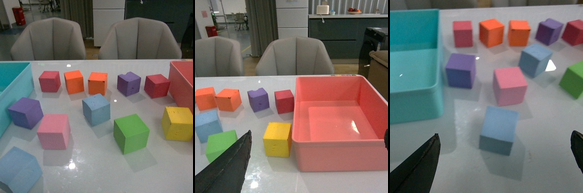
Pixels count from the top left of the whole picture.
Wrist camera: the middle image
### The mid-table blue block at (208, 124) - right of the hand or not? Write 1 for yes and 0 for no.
0

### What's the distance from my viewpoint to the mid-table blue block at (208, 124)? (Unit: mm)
435

